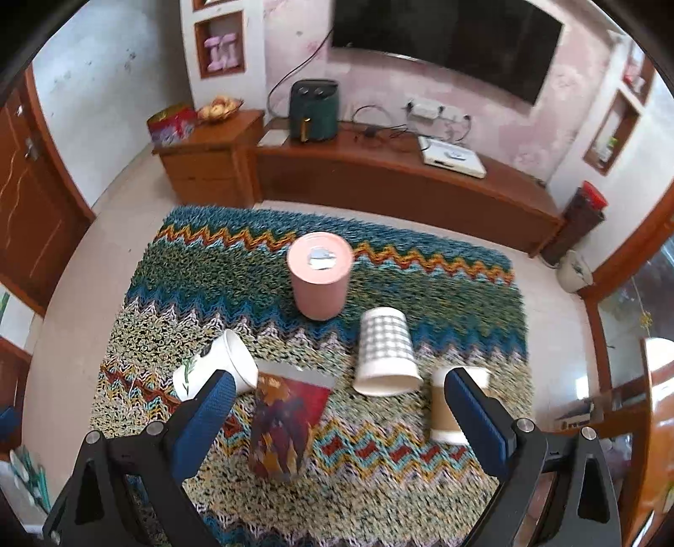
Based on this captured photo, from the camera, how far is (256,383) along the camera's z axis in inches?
9.80

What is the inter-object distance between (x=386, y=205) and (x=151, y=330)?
1197mm

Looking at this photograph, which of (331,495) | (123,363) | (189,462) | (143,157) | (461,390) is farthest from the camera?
(143,157)

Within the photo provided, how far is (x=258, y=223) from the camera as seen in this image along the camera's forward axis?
404mm

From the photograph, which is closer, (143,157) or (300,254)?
(300,254)

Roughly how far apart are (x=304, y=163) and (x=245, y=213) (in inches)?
32.72

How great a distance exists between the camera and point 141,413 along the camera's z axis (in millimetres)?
248

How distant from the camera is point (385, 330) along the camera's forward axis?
26.9 cm

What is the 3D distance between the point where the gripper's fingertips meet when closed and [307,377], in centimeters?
10.1

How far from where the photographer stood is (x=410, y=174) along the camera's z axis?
105.1 cm

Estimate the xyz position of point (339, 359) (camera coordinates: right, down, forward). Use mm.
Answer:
(-2, 76, 309)

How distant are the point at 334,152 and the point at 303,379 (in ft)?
3.584

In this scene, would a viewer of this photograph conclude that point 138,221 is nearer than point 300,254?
No

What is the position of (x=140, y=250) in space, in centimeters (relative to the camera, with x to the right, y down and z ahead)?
(-114.9, -27.0, 115.0)

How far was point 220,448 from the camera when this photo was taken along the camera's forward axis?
24.5 cm

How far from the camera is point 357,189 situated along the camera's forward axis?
1.191 metres

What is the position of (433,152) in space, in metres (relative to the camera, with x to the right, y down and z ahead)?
(0.437, -0.690, 1.043)

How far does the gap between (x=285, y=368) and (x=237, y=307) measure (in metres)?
0.154

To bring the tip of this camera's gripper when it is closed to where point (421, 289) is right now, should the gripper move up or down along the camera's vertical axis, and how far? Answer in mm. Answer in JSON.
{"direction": "up", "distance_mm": 47}

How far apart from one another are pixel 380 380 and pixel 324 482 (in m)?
0.138

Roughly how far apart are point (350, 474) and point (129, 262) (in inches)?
60.62

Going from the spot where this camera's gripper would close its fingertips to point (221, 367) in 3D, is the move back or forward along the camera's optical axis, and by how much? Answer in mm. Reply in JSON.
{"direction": "forward", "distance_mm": 100}

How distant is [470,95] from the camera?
915 millimetres

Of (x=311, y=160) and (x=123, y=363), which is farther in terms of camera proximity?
(x=311, y=160)

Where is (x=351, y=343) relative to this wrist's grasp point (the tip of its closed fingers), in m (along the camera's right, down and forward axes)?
(0.012, 0.022, 0.192)

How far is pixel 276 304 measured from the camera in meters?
0.339

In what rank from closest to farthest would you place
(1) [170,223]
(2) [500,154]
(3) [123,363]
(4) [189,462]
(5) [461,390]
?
(4) [189,462] < (5) [461,390] < (3) [123,363] < (1) [170,223] < (2) [500,154]
